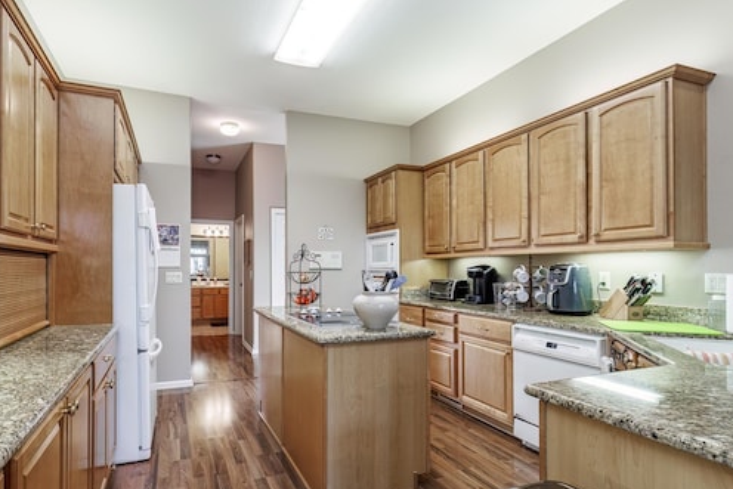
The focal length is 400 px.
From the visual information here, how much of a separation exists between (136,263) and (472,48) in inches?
115

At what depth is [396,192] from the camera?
422cm

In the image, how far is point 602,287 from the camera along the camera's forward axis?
295cm

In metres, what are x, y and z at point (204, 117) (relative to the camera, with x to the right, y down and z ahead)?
(-1.91, -1.48, 4.60)

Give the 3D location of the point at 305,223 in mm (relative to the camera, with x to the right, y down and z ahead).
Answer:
(-694, -220, 4370)

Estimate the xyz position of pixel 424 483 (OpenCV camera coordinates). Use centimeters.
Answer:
(31, 133, 219)

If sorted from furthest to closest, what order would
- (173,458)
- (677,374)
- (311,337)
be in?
(173,458)
(311,337)
(677,374)

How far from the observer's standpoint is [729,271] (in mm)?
2323

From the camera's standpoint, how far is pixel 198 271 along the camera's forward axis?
838 centimetres

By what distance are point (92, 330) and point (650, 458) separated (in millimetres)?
2379

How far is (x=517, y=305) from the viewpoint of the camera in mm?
3416

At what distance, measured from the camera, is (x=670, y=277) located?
259cm

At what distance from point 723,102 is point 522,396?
6.47 ft

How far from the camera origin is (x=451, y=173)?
3.93m

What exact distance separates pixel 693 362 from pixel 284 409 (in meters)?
2.00

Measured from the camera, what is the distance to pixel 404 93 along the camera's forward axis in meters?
4.11

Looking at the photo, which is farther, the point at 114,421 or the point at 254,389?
the point at 254,389

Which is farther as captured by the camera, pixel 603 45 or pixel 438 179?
pixel 438 179

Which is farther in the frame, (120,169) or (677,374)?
(120,169)

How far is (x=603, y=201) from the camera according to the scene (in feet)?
8.61

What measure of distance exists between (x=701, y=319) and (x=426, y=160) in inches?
116

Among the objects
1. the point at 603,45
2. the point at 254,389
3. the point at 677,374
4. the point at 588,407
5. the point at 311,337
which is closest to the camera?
the point at 588,407

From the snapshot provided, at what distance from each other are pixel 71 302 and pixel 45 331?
0.24 metres
